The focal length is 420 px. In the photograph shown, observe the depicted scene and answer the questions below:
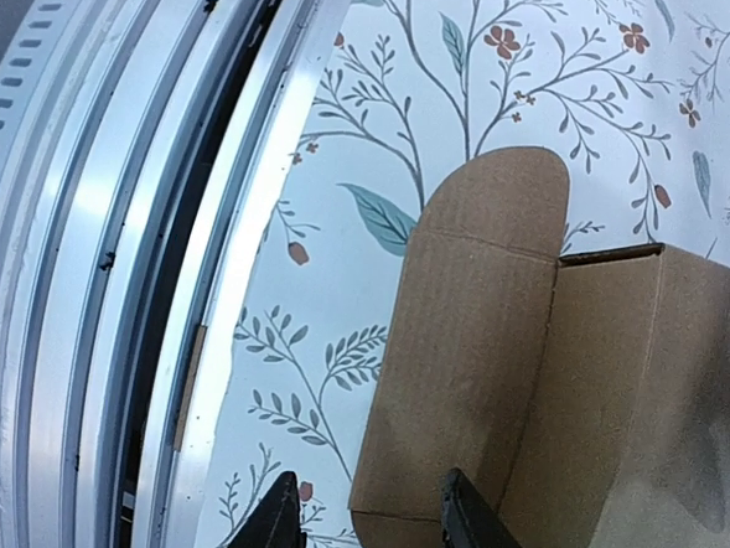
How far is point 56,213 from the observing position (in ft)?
0.465

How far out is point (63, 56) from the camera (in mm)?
144

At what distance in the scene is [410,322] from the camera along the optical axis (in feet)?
0.460

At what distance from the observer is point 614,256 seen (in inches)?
4.27

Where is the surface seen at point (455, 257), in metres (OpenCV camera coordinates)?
(0.031, -0.006, 0.141)

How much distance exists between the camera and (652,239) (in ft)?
0.495

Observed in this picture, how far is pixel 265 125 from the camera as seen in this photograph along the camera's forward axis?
0.505 ft

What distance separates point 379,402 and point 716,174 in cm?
19.3

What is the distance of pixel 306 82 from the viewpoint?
15.1 cm

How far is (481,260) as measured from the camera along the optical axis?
0.141 m

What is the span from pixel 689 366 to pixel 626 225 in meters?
0.083

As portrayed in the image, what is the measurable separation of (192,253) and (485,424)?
0.417 feet

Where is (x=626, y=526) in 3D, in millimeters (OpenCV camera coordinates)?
(69, 67, 83)

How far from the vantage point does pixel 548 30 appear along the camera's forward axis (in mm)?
154

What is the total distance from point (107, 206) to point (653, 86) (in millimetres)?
247

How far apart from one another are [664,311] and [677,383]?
0.019m

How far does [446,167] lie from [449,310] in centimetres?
5.2

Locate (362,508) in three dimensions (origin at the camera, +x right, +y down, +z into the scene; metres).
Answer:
(-0.001, 0.086, 0.139)
